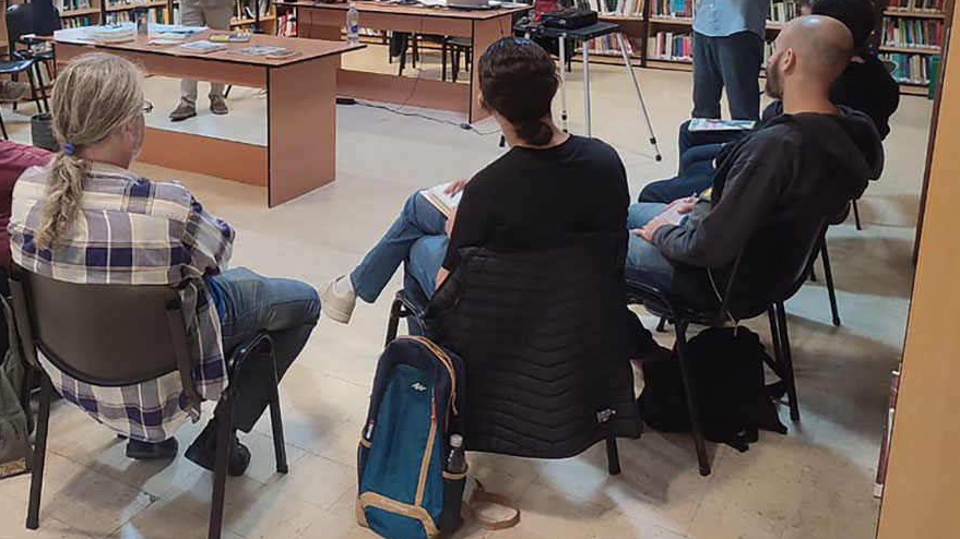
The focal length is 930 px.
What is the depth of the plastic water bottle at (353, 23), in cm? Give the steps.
Edges: (353, 2), (353, 45)
Actual span ≈ 28.7 cm
Span in the image = 45 - 2 = 43 px
Distance = focal length * actual span / span in the image = 930 * 28.7 / 43 = 620.7 cm
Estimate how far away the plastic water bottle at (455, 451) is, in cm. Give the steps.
Edges: (457, 433), (457, 474)
Actual span ≈ 9.1 cm
Span in the image = 474 - 433 = 41 px
Distance = focal length * actual span / span in the image = 930 * 9.1 / 41 = 206.4 cm
